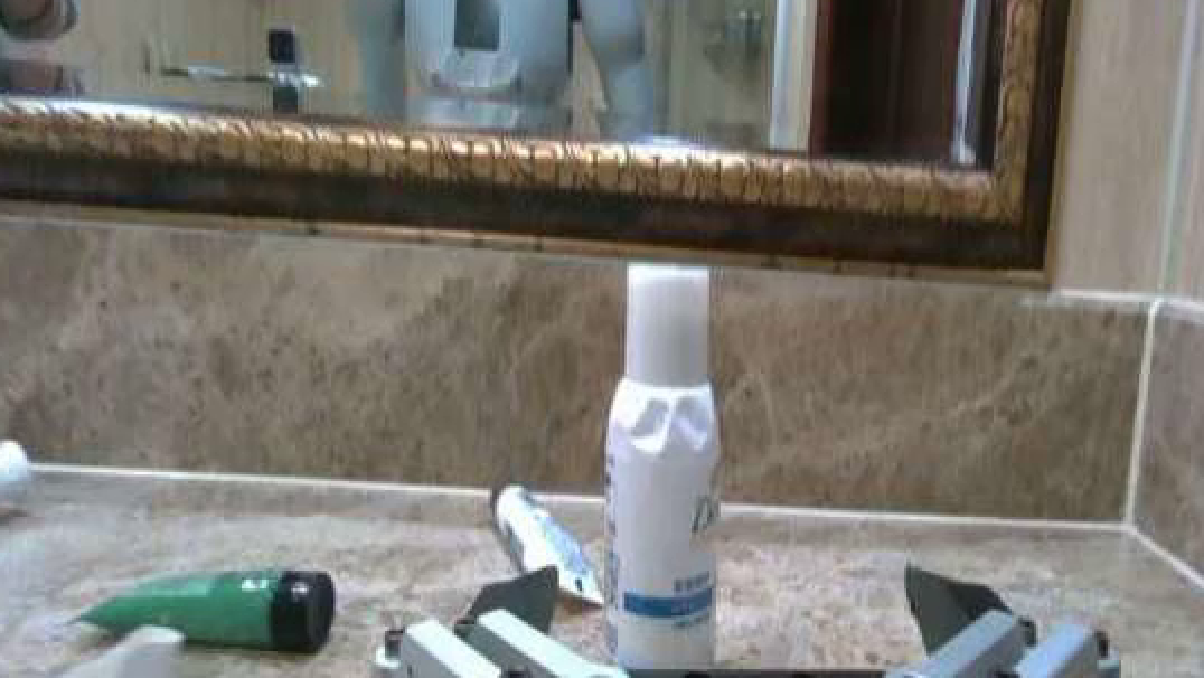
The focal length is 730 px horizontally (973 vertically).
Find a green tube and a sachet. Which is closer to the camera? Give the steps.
Green tube: pixel (207, 609), depth ≈ 30.9 cm
Sachet: pixel (533, 533), depth ≈ 39.2 cm
Comparison: 30.9 < 39.2
Closer: green tube
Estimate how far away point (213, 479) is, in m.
0.47
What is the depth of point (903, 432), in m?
0.49
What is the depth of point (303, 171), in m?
0.46
